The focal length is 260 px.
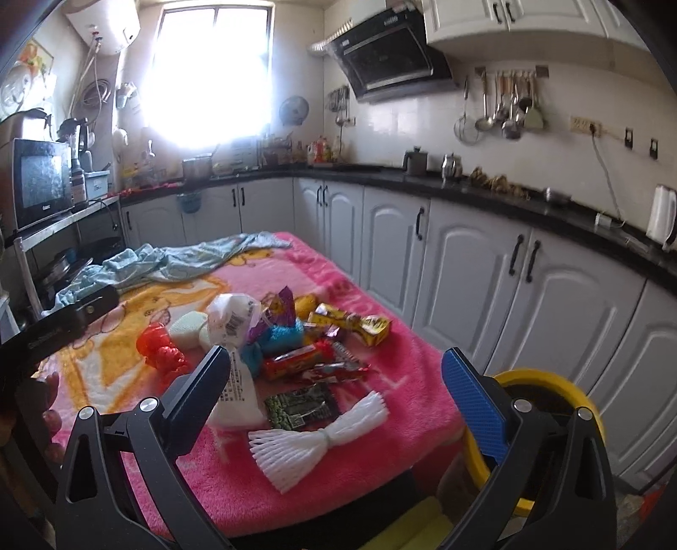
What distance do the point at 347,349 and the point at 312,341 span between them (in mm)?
52

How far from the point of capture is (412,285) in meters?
1.065

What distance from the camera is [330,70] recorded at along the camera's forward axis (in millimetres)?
1942

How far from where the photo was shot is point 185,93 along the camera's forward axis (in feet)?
4.842

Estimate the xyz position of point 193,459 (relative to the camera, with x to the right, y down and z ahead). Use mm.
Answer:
(-148, 187, 189)

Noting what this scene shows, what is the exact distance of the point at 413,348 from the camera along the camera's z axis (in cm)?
34.7

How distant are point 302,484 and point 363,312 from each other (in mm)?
308

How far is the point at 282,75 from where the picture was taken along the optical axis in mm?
1862

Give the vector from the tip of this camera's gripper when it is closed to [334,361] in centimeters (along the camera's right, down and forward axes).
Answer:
(-0.4, 7.3, 20.1)

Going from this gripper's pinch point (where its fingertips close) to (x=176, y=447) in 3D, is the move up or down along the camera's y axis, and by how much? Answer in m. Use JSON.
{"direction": "down", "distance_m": 0.017}

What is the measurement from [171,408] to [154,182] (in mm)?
2177

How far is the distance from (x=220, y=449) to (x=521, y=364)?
0.867 metres

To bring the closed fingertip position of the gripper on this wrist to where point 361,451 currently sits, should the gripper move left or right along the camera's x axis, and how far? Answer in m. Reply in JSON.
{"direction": "right", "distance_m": 0.025}

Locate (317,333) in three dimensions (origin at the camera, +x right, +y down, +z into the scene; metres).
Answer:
(-0.027, 0.082, 0.381)

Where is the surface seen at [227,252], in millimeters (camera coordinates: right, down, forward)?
(-303, -73, 680)

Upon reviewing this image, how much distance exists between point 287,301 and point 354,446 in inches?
7.43

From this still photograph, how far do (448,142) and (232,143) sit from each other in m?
1.716

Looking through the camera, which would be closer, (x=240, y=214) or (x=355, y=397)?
(x=355, y=397)

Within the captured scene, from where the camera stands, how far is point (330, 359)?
1.069 feet

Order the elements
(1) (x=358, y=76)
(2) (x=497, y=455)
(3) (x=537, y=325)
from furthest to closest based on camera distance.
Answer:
(1) (x=358, y=76)
(3) (x=537, y=325)
(2) (x=497, y=455)

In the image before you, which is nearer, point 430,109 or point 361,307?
point 361,307

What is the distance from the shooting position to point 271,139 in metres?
2.034

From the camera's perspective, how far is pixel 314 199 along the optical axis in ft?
5.337

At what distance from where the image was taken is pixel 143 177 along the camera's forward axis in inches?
58.43

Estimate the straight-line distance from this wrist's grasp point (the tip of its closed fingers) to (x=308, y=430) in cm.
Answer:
16.5

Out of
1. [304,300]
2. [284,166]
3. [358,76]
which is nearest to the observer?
[304,300]

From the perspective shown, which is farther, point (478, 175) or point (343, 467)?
point (478, 175)
